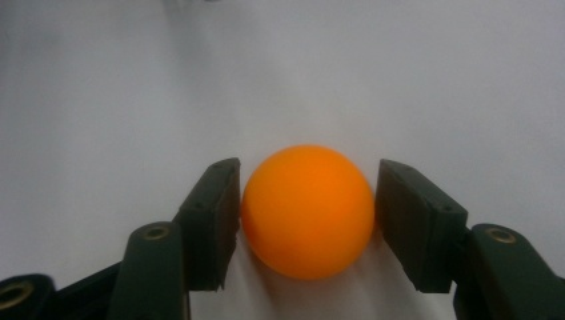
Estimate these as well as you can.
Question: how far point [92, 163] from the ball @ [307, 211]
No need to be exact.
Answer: about 4 inches

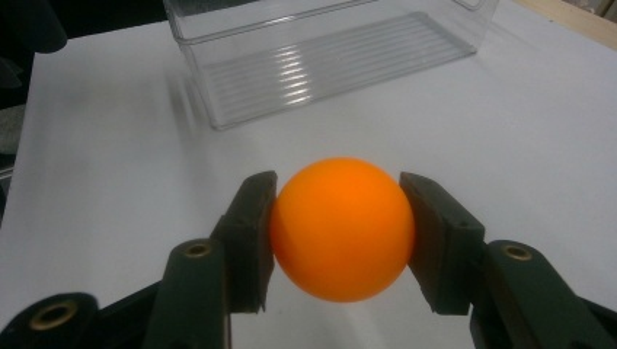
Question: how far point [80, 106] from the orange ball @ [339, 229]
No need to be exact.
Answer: about 12 inches

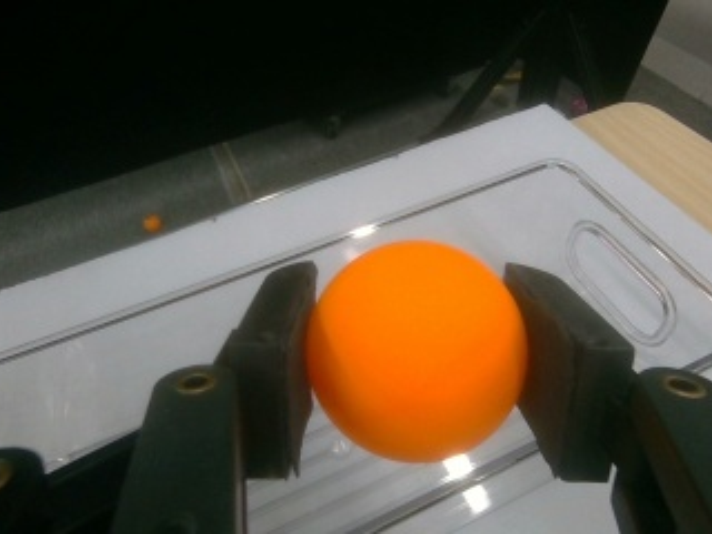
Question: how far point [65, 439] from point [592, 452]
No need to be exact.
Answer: about 8 inches

